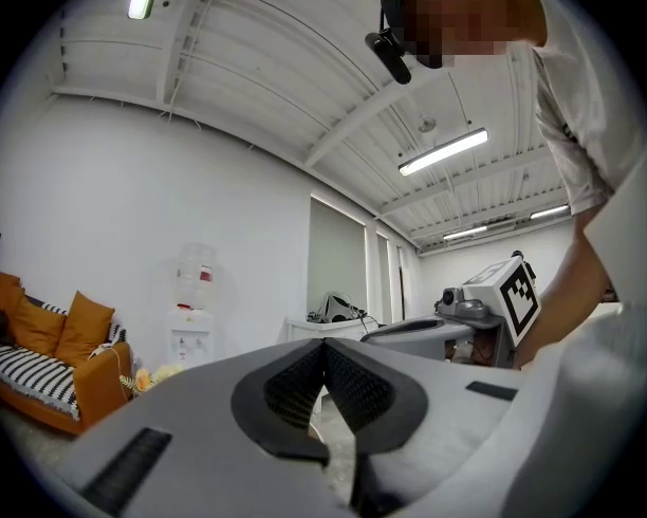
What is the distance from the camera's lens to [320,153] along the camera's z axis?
5.986 feet

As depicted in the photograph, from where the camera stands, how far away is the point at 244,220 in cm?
150.2

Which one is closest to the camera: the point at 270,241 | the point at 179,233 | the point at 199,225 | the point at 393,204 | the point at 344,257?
the point at 179,233

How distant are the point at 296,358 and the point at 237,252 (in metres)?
1.55

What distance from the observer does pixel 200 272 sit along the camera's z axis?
0.95 metres

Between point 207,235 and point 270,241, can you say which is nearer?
point 207,235

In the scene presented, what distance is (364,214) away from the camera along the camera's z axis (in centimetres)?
313.5

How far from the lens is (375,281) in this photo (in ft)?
9.71

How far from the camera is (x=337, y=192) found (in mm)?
2696

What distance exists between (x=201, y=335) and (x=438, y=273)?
225.56 inches

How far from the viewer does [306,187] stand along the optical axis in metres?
2.19

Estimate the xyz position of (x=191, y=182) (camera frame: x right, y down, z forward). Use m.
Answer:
(-1.251, -0.730, 1.173)

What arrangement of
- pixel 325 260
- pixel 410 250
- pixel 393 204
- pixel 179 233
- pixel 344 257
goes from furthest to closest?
pixel 410 250 → pixel 393 204 → pixel 344 257 → pixel 325 260 → pixel 179 233

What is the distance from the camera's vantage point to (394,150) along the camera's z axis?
6.209 feet

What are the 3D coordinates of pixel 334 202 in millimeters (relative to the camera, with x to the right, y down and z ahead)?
(187, -952, 2586)

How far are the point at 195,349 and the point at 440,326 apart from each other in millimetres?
1265

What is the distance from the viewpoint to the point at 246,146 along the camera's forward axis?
1.64m

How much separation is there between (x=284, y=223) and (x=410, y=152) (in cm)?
205.6

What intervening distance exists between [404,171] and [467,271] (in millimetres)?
4122

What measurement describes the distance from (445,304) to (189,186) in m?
1.87

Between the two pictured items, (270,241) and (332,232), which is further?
(332,232)

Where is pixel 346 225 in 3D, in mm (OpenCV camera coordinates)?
(408, -599, 2809)

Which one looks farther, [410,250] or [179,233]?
[410,250]
